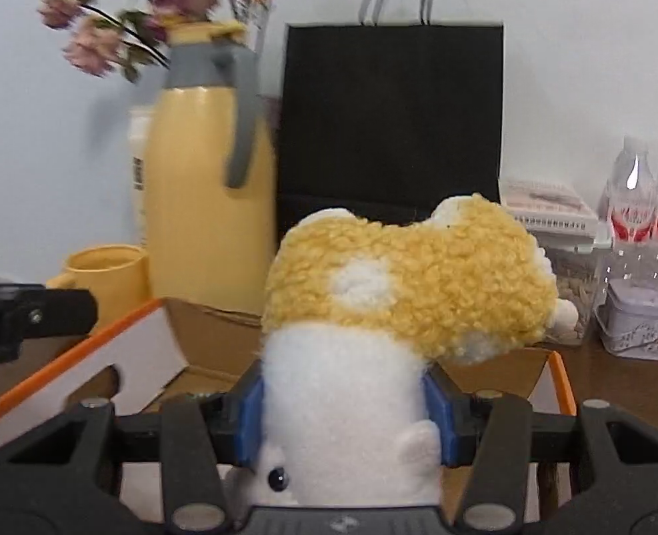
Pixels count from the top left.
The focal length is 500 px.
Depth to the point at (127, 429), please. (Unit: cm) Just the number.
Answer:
9.3
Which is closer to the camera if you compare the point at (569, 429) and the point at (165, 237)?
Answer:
point at (569, 429)
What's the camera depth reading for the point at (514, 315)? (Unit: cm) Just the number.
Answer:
13.9
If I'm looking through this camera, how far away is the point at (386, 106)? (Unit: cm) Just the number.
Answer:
50.8
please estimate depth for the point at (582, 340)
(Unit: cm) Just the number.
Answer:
47.9
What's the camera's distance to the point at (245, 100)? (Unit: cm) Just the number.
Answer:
39.9
